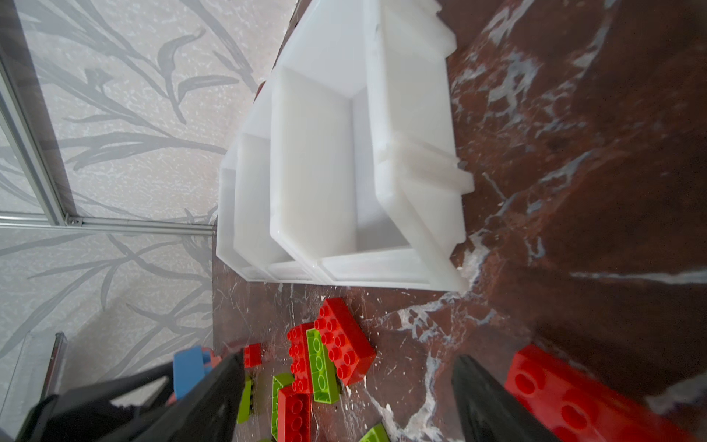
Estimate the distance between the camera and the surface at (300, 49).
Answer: Approximately 0.192 meters.
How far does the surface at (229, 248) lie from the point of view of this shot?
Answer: Approximately 0.389 meters.
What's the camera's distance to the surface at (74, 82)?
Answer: Approximately 0.459 meters.
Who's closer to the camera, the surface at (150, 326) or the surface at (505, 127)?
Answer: The surface at (505, 127).
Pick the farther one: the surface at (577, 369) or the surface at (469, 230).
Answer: The surface at (469, 230).
